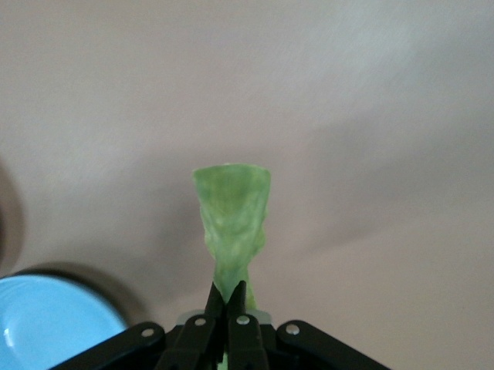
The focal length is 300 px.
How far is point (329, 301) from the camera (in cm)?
32.2
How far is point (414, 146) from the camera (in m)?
0.280
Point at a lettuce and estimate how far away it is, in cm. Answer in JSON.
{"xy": [230, 225], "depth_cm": 14.3}
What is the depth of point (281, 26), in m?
0.261
